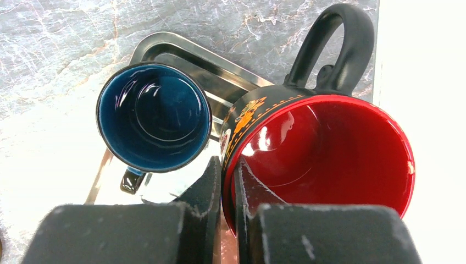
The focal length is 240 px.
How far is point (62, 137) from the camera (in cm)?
26.2
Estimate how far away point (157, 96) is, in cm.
26.0
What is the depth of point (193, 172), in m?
0.289
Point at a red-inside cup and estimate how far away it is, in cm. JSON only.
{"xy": [327, 153], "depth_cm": 18.0}
